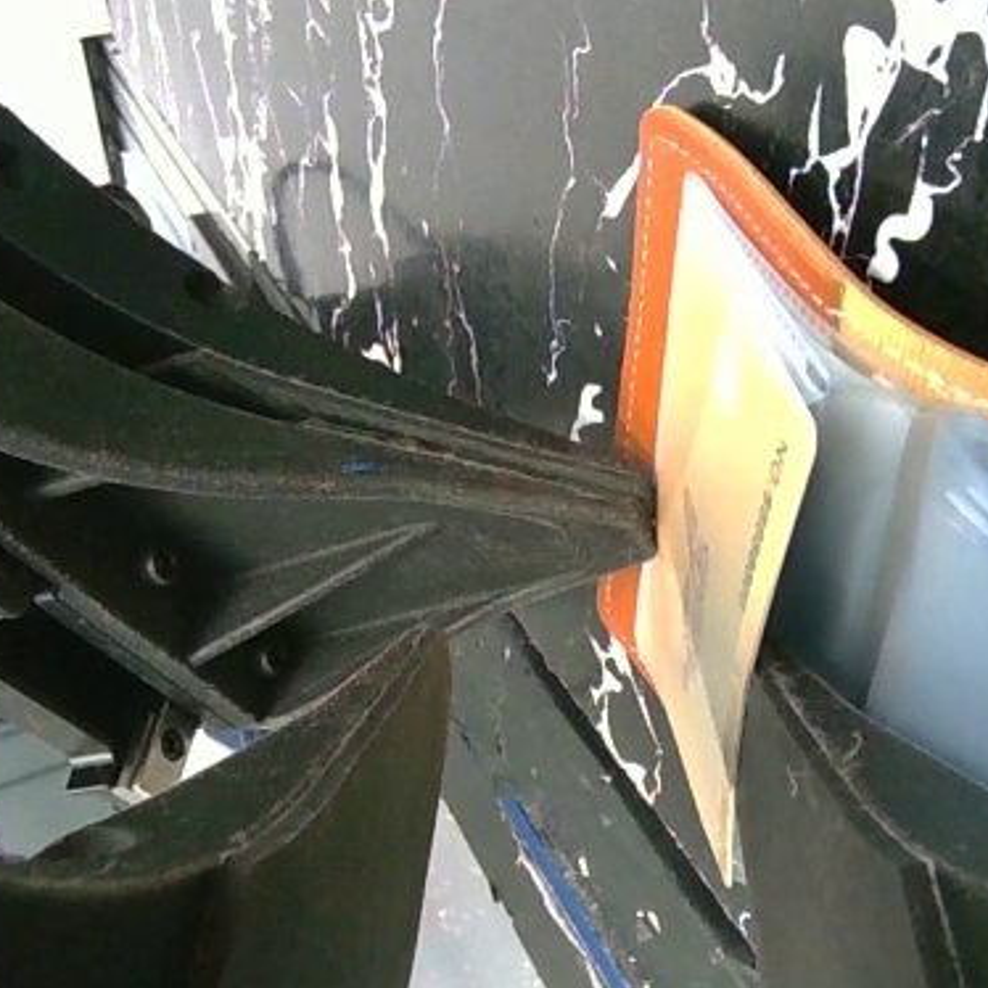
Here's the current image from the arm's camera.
Seen from the camera, the gold card seen at [722, 564] lies at a depth of 136 millimeters.
Compared with the jaws, the gold card seen at [722, 564] is off to the right.
